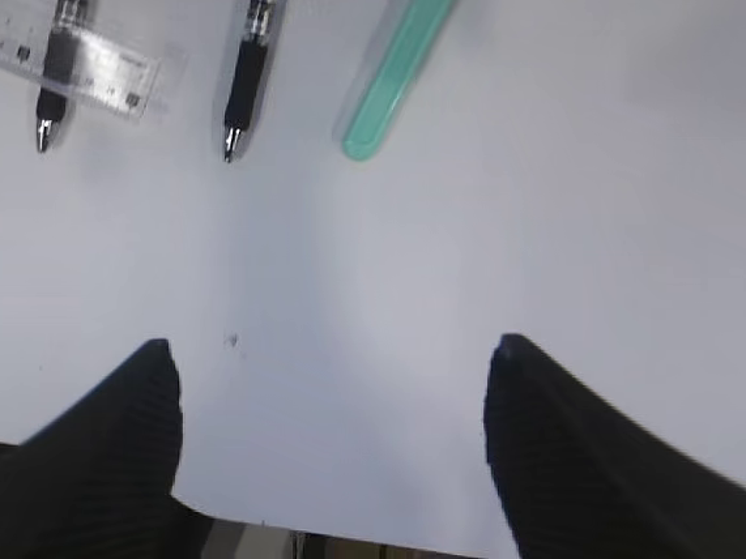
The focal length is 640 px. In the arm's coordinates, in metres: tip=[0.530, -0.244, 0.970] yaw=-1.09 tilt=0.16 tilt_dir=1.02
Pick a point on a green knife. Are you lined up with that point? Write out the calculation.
Green knife: at (410, 50)
Spot straight below the gripper: (353, 167)
Gap right in the image ~ 0.023 m
Gap up in the image ~ 0.051 m
Image right, in the arm's axes = (cos(yaw), sin(yaw)) = (cos(-1.09), sin(-1.09)) = (0.462, -0.887)
Image up, in the arm's axes = (-sin(yaw), cos(yaw)) = (0.887, 0.462)
Move = gap right * image right + gap up * image up = 0.023 * (0.462, -0.887) + 0.051 * (0.887, 0.462) = (0.056, 0.003) m
New position = tip + move = (0.530, -0.244) + (0.056, 0.003) = (0.586, -0.241) m
Distance to move = sqrt(0.056**2 + 0.003**2) = 0.056 m
Lined up (within 0.02 m)? 0.056 >= 0.02, so no
